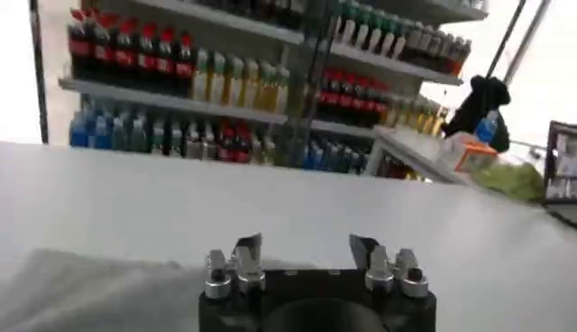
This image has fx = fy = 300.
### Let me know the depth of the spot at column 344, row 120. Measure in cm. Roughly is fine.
The camera is 152 centimeters from the spot at column 344, row 120.

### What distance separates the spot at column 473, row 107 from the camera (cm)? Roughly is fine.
I'd estimate 141 centimeters.

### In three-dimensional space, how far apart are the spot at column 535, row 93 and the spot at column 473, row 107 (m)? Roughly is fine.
It's about 1.71 meters.

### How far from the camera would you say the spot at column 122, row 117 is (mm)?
Estimated at 1237 millimeters.

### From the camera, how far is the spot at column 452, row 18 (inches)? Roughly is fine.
Its depth is about 66 inches.

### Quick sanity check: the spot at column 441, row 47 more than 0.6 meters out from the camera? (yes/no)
yes

